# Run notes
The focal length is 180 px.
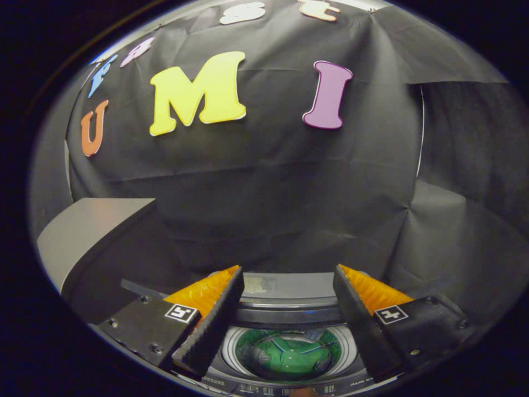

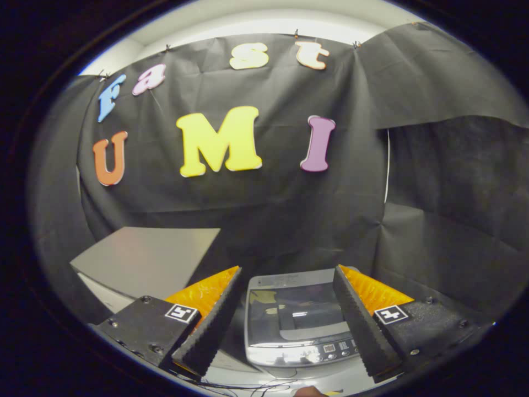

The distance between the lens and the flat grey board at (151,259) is 0.295 metres.
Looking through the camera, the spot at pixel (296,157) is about 0.744 metres away.
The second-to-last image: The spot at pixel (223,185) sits 0.627 metres from the camera.
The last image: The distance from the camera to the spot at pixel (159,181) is 0.735 metres.
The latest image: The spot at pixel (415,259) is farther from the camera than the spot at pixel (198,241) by 0.130 metres.
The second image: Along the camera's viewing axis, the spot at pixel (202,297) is 0.092 metres out.
